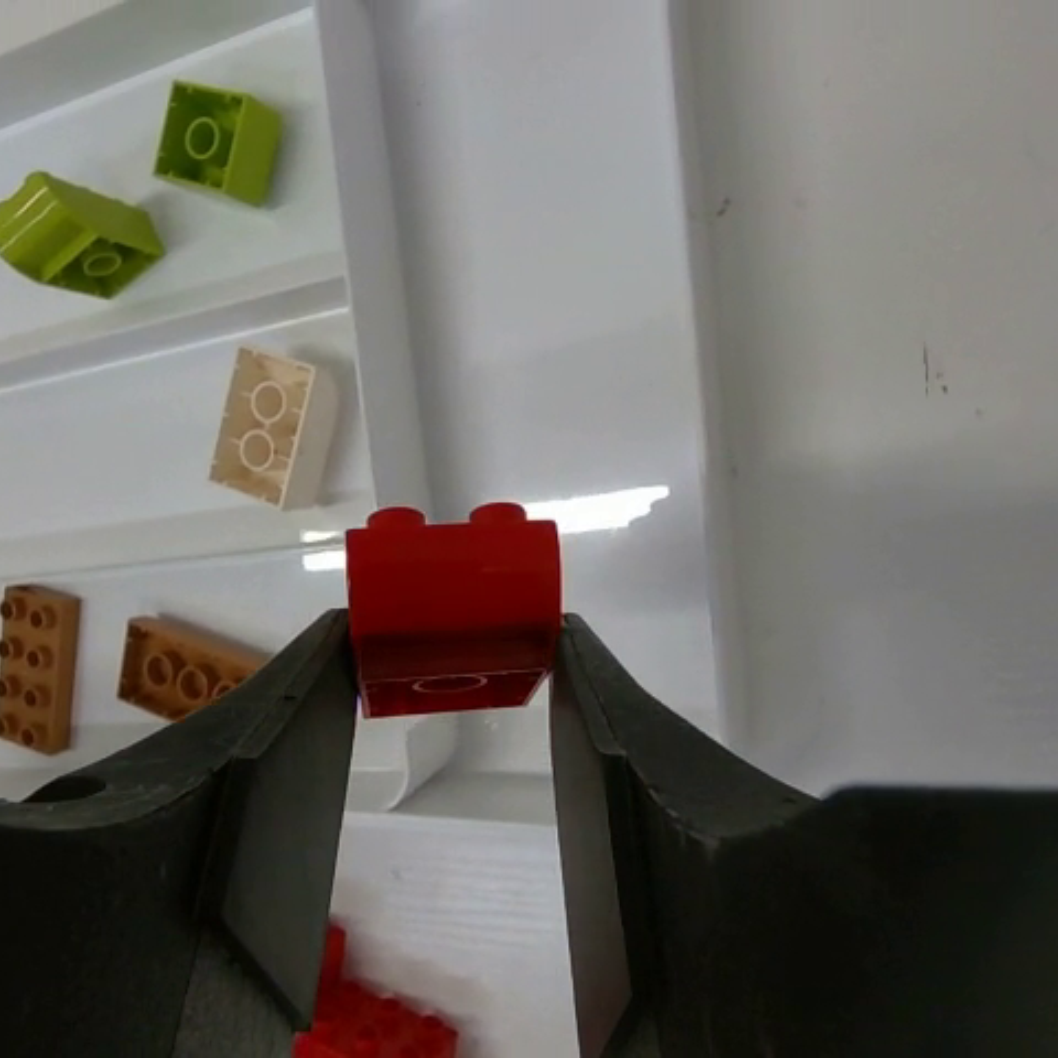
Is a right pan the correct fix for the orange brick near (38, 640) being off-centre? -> no
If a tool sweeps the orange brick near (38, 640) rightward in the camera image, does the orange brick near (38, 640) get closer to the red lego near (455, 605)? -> yes
